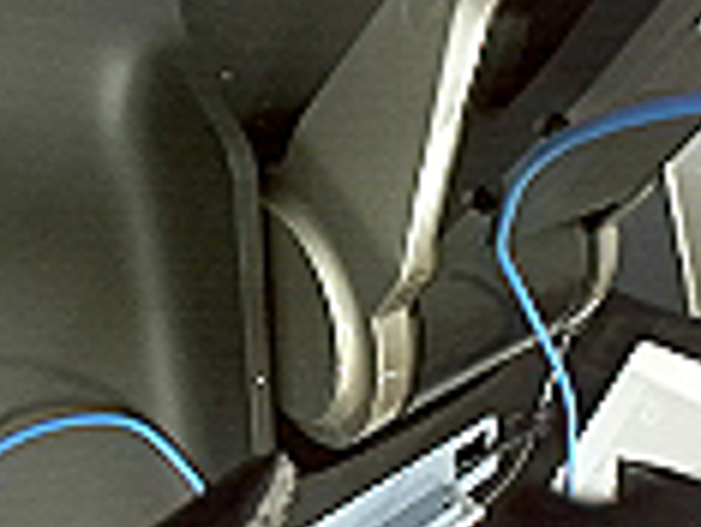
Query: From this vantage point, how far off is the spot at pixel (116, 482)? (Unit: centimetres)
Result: 23.6 cm or so.
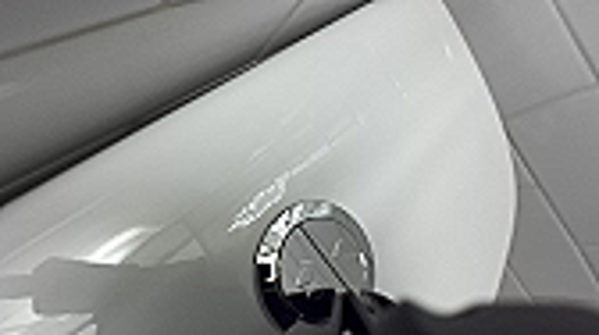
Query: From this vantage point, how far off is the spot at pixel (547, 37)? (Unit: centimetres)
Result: 25.0 cm or so.
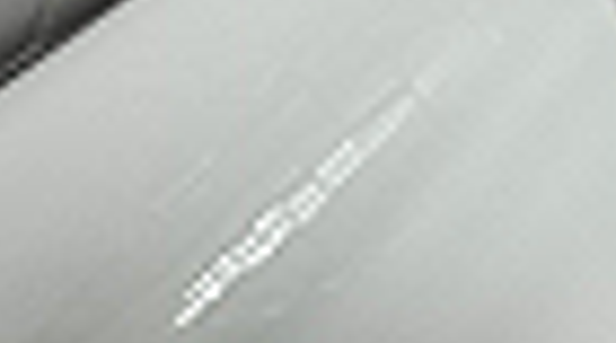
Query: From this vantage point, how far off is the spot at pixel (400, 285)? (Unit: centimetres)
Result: 19.2 cm or so.
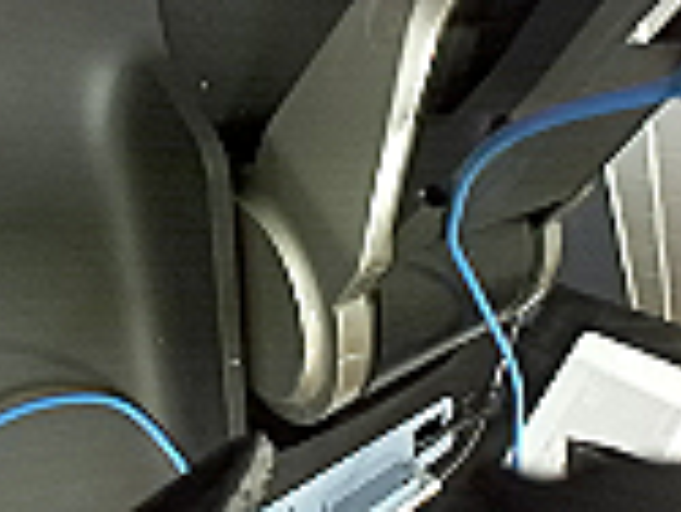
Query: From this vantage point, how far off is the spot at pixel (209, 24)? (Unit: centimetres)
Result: 26.1 cm or so.
